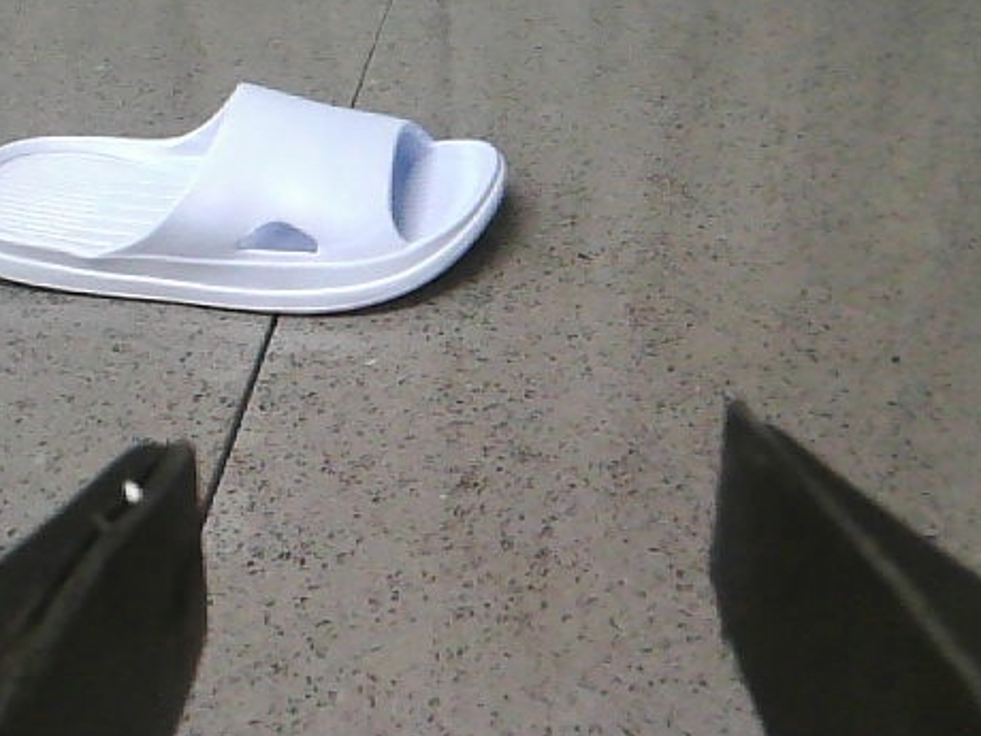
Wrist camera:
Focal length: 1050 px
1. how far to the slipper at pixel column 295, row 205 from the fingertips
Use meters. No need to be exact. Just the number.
0.31
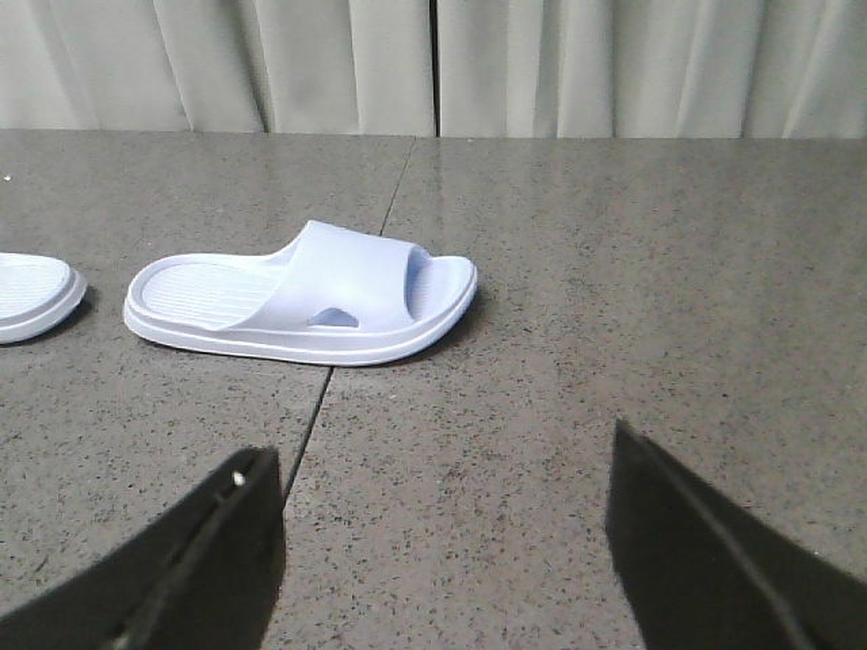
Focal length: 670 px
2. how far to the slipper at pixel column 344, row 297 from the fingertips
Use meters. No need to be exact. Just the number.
0.31
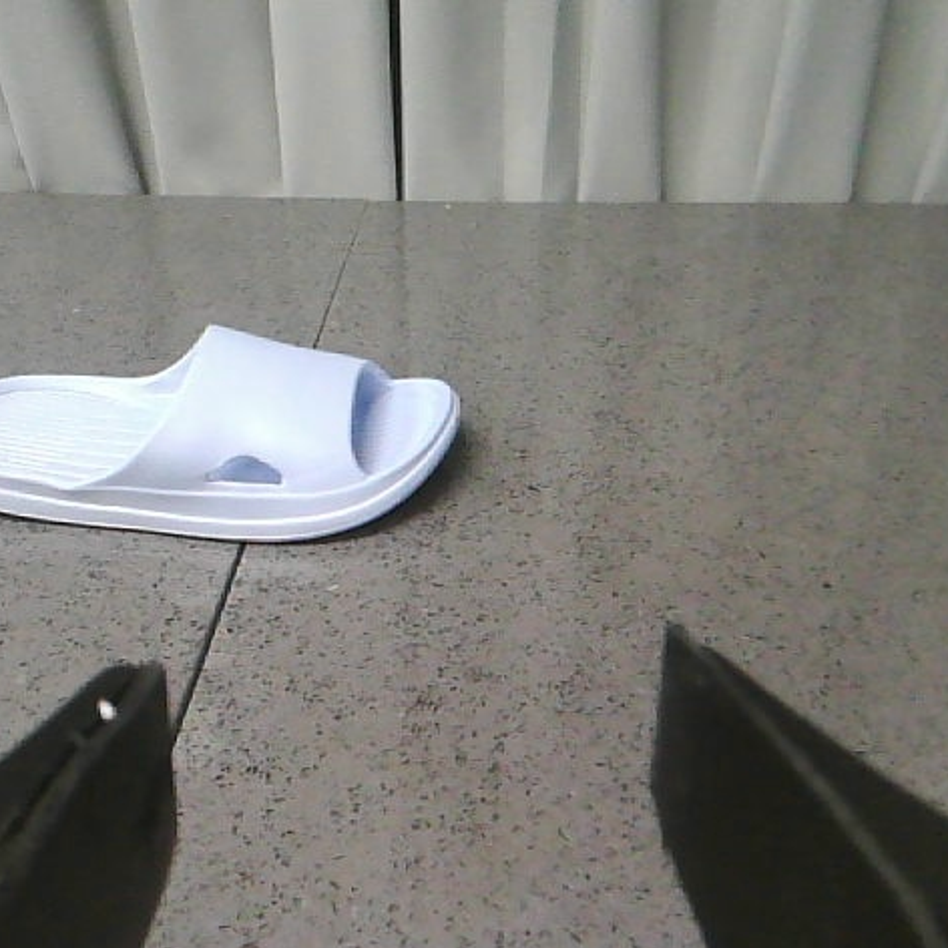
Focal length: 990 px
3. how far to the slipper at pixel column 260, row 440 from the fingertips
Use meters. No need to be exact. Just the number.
0.31
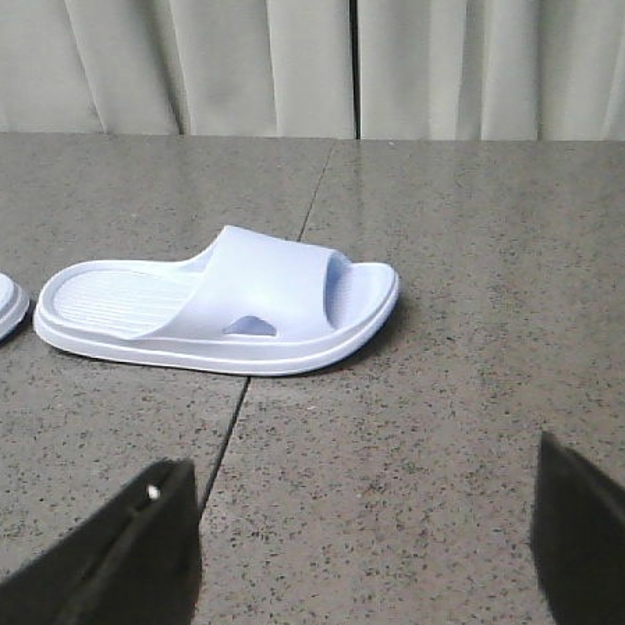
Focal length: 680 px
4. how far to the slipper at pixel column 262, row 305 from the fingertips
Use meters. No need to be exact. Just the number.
0.31
